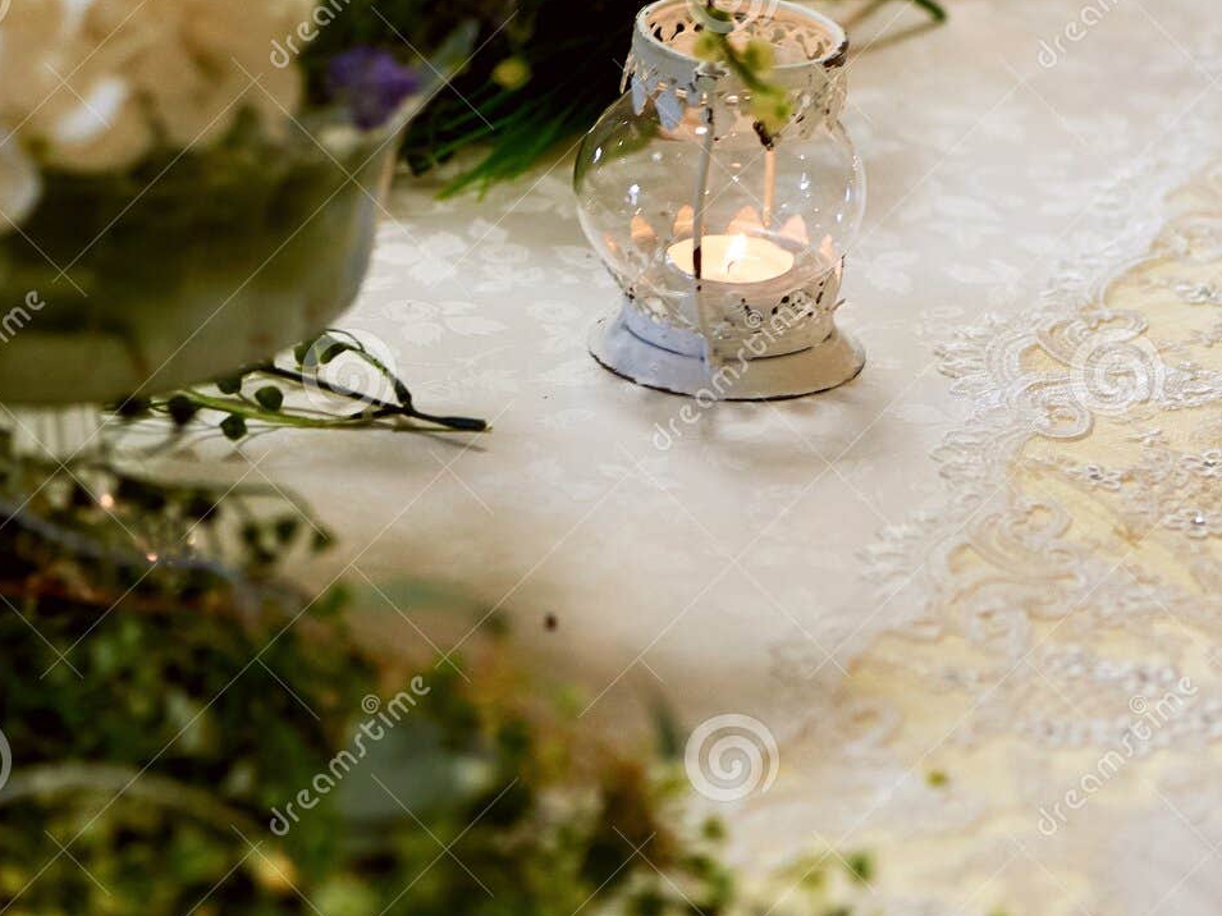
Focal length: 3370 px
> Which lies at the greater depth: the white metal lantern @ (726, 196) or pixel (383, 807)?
the white metal lantern @ (726, 196)
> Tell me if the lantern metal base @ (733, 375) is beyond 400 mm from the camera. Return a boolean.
true
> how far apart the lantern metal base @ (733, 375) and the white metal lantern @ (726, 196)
55 mm
